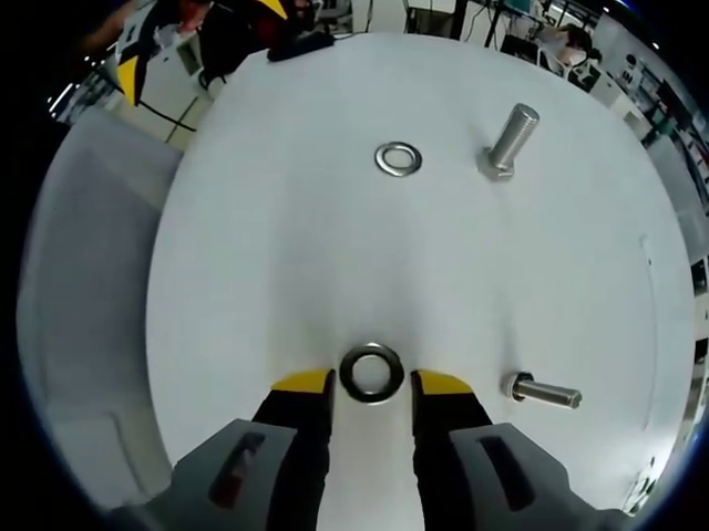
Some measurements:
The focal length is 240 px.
Question: In this picture, how far from the camera is the washer at pixel (372,352)? A rough figure will do. Answer in a sentence.
Answer: Its depth is about 5 inches.

Question: Please determine whether the spot at pixel (546,212) is closer to the camera than the spot at pixel (279,89).
Answer: yes

Question: Let me know the depth of the spot at pixel (534,180). A rough figure will do. Tell me briefly.
Answer: 6 inches.

Question: Is the spot at pixel (356,292) less than 2 inches away from where the picture was taken?
Answer: no

Question: the depth at the spot at pixel (229,315)? A rough figure will do. Tell me briefly.
Answer: About 5 inches.

